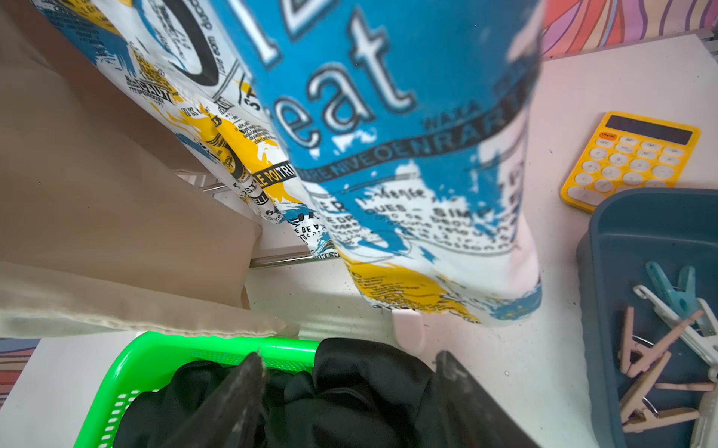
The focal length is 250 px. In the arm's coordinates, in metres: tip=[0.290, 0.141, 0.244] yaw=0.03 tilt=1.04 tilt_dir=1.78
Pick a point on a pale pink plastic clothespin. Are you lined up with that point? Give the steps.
Pale pink plastic clothespin: pixel (626, 344)
Where the gripper would land if lowered vertically: (392, 378)
Gap right in the image ≈ 0.207 m
Gap up in the image ≈ 0.029 m
Image right, in the arm's axes = (cos(yaw), sin(yaw)) = (cos(0.03), sin(0.03)) = (1.000, 0.030)
Image up, in the arm's axes = (-sin(yaw), cos(yaw)) = (-0.030, 1.000)
Move = gap right · image right + gap up · image up = 0.207 · (1.000, 0.030) + 0.029 · (-0.030, 1.000) = (0.206, 0.035) m
Goal = tip + move = (0.290, 0.141) + (0.206, 0.035) = (0.496, 0.176) m
Distance to move = √(0.206² + 0.035²) = 0.209 m
Lined up (within 0.02 m)? 0.209 ≥ 0.02, so no
